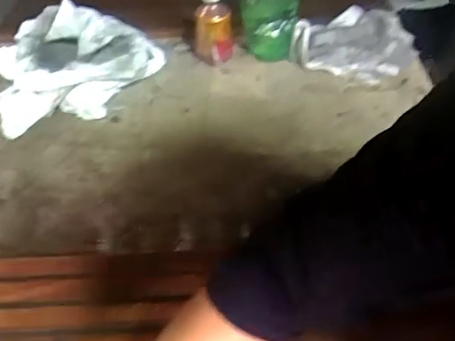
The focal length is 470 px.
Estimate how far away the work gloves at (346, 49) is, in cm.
86.3
